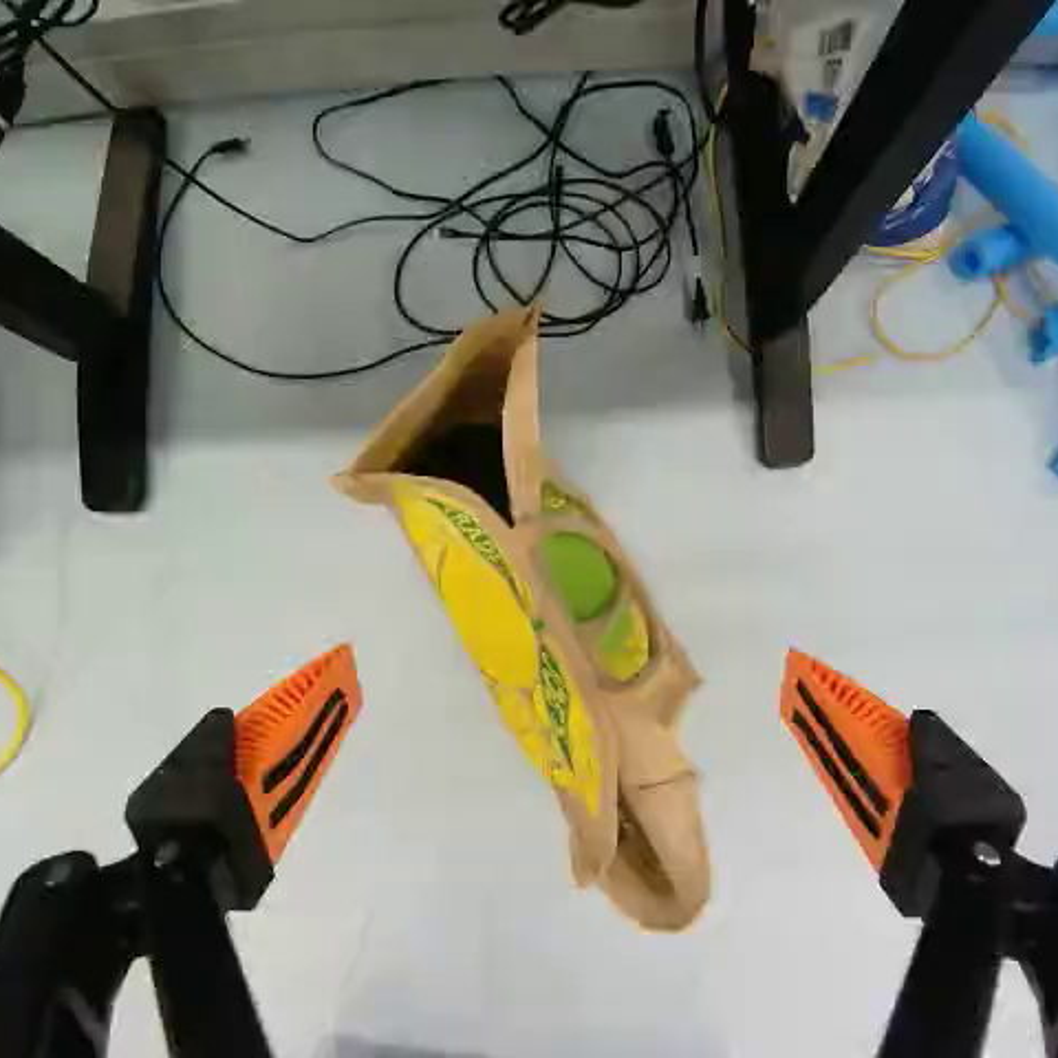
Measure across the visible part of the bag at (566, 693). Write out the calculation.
Physical size ≈ 44.4 cm
Edges: (428, 378), (670, 929)
Apparent size = √((670 − 428)² + (929 − 378)²) = 602 px
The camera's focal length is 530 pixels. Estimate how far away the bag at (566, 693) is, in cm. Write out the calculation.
Distance = focal length × physical size / apparent size = 530 × 44.4 / 602 = 39.1 cm
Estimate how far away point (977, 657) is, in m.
0.69
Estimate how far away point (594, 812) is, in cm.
43.2
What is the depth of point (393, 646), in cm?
68.2
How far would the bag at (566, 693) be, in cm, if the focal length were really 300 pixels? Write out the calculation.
Distance = focal length × physical size / apparent size = 300 × 44.4 / 602 = 22.1 cm
